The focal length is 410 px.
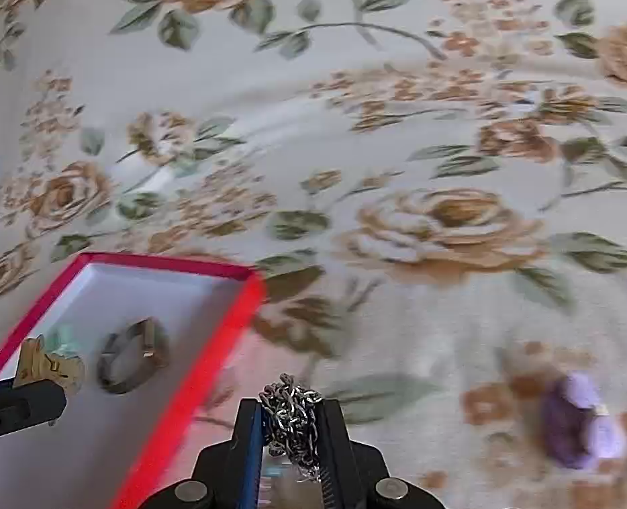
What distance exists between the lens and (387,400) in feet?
0.677

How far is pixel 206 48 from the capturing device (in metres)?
0.465

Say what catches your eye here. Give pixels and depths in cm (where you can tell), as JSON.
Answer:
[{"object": "box", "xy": [210, 367], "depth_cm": 24.4}, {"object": "bunched silver chain", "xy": [293, 415]}]

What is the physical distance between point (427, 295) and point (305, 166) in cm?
21.9

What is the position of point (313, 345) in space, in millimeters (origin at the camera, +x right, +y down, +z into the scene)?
(0, 57, 253)

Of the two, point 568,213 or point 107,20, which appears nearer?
point 568,213

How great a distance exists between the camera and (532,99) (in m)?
0.396

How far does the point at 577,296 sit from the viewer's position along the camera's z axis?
21.4 centimetres

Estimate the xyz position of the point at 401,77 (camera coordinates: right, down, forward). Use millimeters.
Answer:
(105, -210, 449)

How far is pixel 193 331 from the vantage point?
0.931ft

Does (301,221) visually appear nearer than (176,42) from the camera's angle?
Yes

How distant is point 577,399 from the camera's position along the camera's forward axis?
15.6 cm

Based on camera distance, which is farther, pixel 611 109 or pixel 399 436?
pixel 611 109

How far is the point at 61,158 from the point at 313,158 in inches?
15.47

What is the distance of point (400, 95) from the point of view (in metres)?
0.453

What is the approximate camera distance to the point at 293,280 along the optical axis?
0.305 metres

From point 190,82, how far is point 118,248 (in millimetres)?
231

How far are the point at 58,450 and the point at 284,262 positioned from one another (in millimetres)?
223
